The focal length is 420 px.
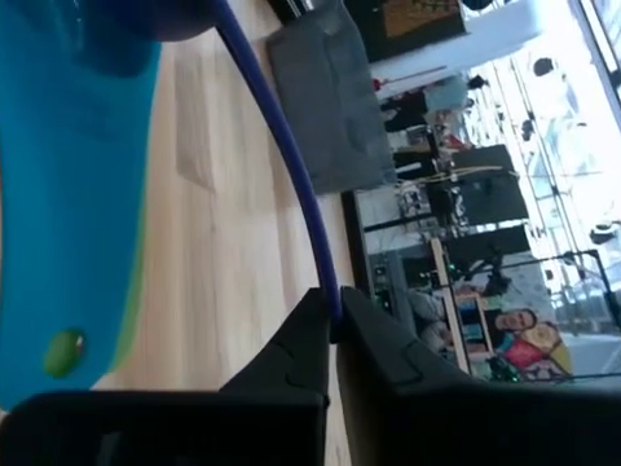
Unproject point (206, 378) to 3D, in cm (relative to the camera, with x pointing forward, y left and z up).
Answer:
(20.9, 5.4, -7.5)

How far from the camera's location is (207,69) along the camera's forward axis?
303 mm

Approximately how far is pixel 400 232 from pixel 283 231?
8.808ft

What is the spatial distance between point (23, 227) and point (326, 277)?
0.063 m

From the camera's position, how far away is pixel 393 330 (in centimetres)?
7.9

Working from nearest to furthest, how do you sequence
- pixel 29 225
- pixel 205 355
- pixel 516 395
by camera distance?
pixel 516 395 → pixel 29 225 → pixel 205 355

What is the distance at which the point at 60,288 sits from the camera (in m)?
0.084

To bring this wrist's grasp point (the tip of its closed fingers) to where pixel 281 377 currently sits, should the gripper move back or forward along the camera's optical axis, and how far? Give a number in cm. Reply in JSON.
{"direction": "back", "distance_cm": 4.9}

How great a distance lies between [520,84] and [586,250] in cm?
139.7

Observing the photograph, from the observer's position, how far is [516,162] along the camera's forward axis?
3349 mm

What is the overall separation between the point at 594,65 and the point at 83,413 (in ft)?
13.933

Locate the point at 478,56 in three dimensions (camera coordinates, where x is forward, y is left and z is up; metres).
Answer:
(3.263, -1.280, 1.356)

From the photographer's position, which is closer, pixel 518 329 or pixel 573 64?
pixel 518 329

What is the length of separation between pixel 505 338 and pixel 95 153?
3.135 metres

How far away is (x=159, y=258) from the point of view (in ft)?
0.650

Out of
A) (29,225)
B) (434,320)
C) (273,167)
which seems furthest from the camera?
(434,320)

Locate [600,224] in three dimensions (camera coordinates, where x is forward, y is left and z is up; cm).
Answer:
(320.7, -215.3, 6.2)

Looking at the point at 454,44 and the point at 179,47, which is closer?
the point at 179,47

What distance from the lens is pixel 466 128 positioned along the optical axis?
11.253 feet

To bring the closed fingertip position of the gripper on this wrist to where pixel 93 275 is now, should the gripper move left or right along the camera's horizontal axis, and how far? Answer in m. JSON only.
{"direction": "left", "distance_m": 0.052}

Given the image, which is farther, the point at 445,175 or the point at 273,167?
the point at 445,175

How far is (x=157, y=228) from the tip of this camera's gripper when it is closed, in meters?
0.124

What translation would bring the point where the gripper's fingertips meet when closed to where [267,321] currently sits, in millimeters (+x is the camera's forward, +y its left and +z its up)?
(183, 35, -44)

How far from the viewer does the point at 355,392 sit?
0.248ft

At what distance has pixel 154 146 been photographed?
0.711ft

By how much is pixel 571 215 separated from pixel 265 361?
3752 mm

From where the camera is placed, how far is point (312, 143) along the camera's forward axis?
429mm
